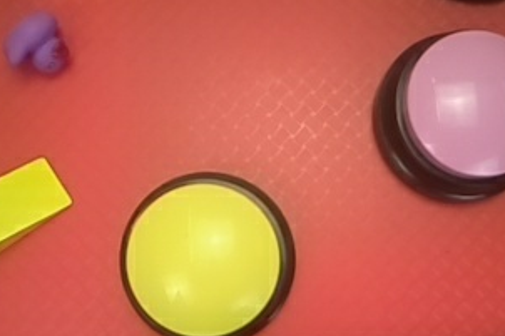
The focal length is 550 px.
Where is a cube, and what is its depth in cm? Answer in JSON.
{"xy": [0, 209], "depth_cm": 27.3}
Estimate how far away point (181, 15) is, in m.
0.300
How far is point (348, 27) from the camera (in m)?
0.301
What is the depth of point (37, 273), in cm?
29.0
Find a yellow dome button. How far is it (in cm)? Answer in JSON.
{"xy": [206, 254], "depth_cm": 25.1}
